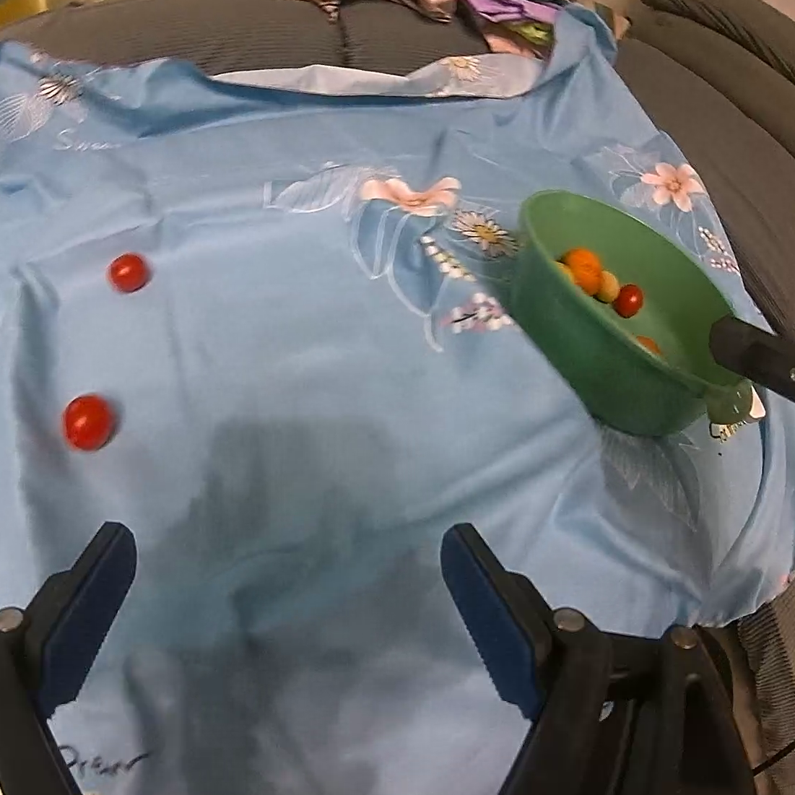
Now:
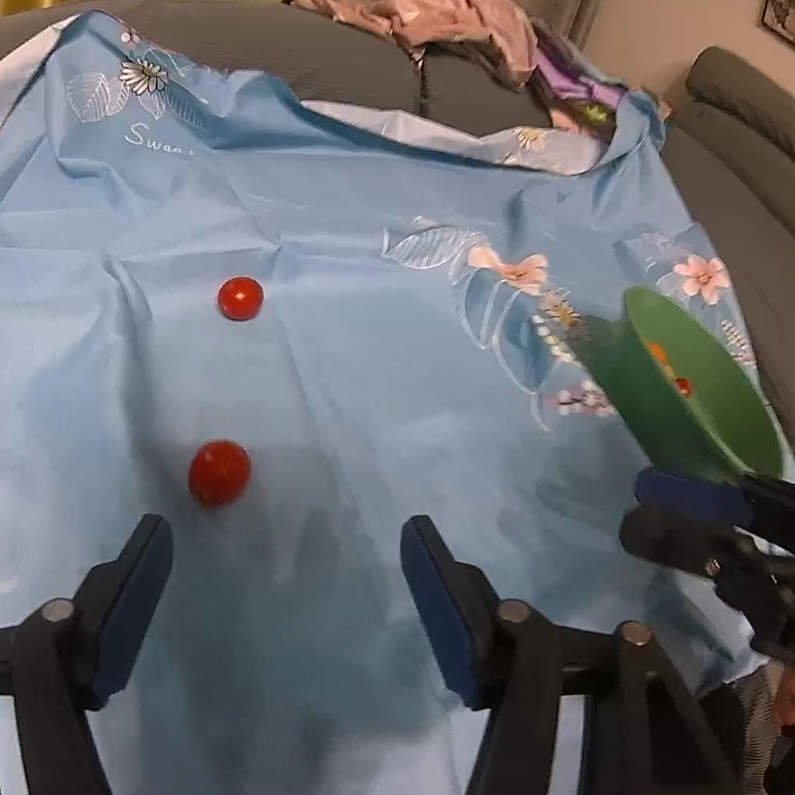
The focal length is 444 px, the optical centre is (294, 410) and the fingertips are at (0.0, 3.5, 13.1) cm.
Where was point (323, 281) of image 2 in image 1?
[212, 242]
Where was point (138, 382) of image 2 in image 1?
[33, 362]
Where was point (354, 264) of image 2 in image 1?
[241, 220]
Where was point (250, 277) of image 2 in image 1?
[135, 252]
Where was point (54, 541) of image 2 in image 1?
out of view
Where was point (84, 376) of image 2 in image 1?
out of view
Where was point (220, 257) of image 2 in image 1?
[107, 240]
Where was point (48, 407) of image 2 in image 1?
out of view
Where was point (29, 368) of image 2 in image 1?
out of view
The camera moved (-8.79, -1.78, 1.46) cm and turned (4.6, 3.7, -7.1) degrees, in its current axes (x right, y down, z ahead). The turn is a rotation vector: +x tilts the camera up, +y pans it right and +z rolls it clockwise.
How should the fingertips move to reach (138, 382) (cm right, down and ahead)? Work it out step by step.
Match in image 1: (33, 362)
Lens distortion: too large to triangulate
Estimated depth ~ 20.8 cm
Right of the camera ~ -7.6 cm
Down from the camera ~ -1.4 cm
Offset = (right, down, depth) - fingertips = (-7.6, -1.4, 20.8) - (0.0, 3.5, 13.1) = (-7.6, -4.9, 7.7) cm
Between the fingers? no
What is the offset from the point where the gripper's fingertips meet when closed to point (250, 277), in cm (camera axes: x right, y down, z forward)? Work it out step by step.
Match in image 1: (135, 252)
Lens distortion: too large to triangulate
Estimated depth ~ 27.9 cm
Right of the camera ~ -2.8 cm
Down from the camera ~ -8.7 cm
Offset = (right, down, depth) - fingertips = (-2.8, -8.7, 27.9) - (0.0, 3.5, 13.1) = (-2.8, -12.2, 14.8) cm
Between the fingers? no
